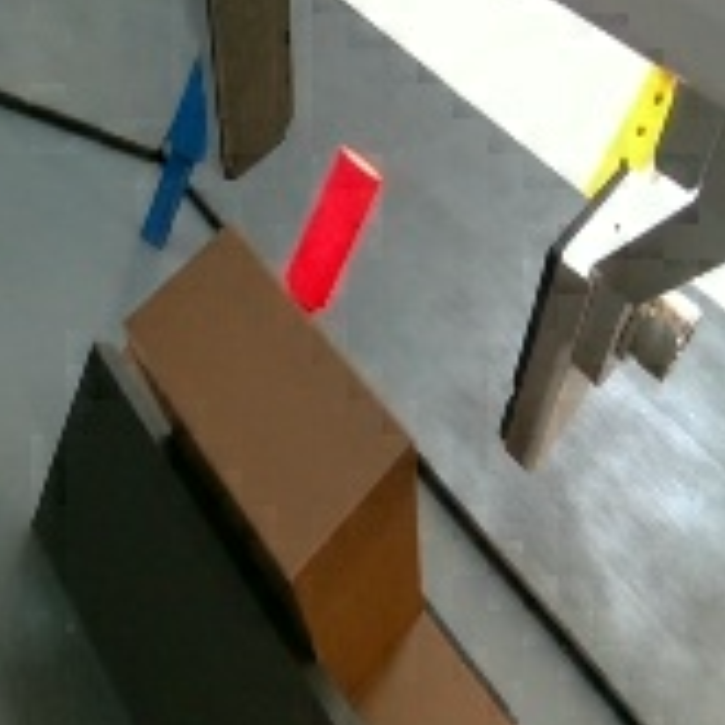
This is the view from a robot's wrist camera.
Estimate the camera's range to the spot at pixel (x=142, y=454). (Unit: centimeters) Number only. -> 17.1
Is the spot at pixel (x=441, y=204) nearer than 30 cm to the camera or not? Answer yes or no. -> no
Please tell me whether the spot at pixel (x=50, y=410) or the spot at pixel (x=344, y=6) is farther from the camera. -> spot at pixel (x=344, y=6)
Distance of the spot at pixel (x=612, y=507) from the lens, in centimeters? Number only. -> 37.0
farther from camera: the spot at pixel (x=76, y=476) than the spot at pixel (x=226, y=283)? Answer yes or no. -> yes
